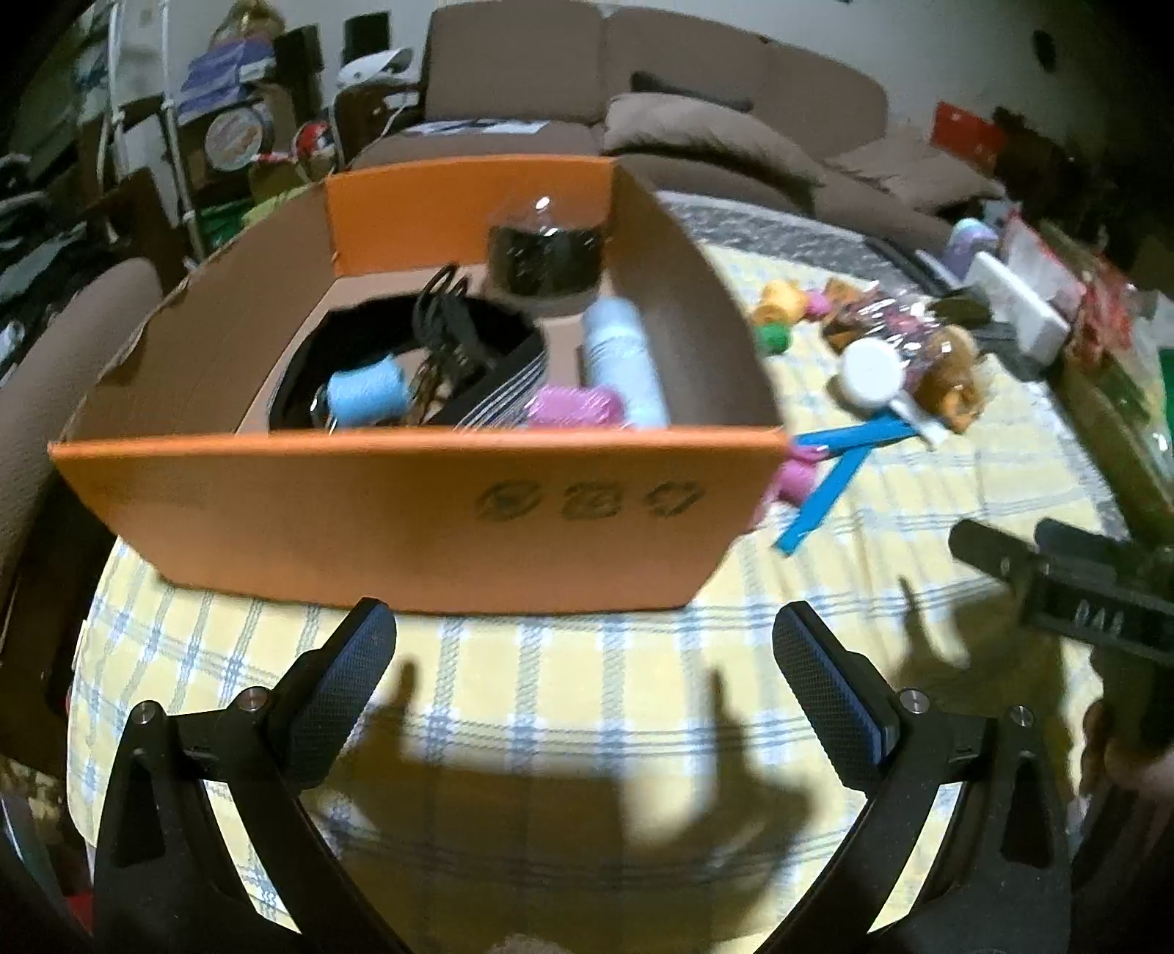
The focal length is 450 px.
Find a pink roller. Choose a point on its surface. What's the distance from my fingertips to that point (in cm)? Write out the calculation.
Where the fingertips would meet: at (582, 591), depth ~ 13.1 cm
Pink roller: at (577, 406), depth ~ 14.4 cm
Forward = object depth - fingertip depth = 14.4 - 13.1 = 1.3 cm
Right of the fingertips ~ -0.2 cm
Down from the fingertips ~ -5.6 cm
Distance = sqrt(forward**2 + right**2 + down**2) = sqrt(1.3**2 + (-0.2)**2 + (-5.6)**2) = 5.8 cm
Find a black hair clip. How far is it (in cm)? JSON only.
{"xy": [448, 323], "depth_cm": 20.2}
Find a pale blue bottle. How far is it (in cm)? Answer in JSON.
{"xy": [624, 353], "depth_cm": 20.5}
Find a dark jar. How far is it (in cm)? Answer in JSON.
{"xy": [547, 254], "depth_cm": 25.2}
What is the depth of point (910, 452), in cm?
23.2
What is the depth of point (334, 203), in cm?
27.0
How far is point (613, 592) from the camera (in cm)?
14.4
